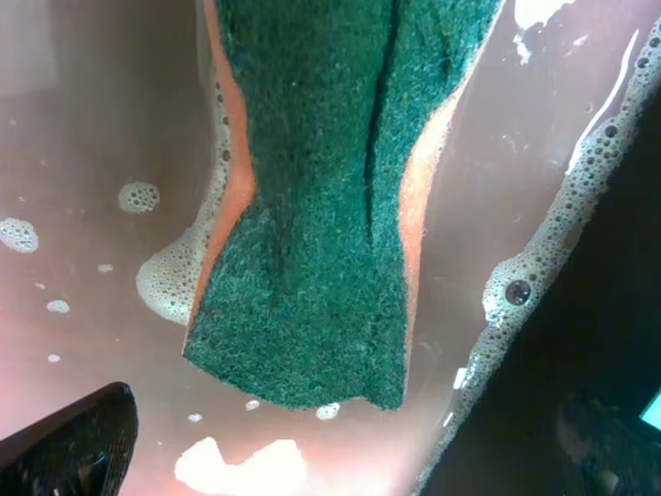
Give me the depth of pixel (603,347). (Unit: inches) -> About 3.8 inches.
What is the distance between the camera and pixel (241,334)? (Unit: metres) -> Depth: 0.089 metres.
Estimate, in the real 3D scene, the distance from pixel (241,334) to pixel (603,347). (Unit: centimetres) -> ~7.8 centimetres
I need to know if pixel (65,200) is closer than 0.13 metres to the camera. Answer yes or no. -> Yes
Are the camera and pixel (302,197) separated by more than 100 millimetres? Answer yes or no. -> No
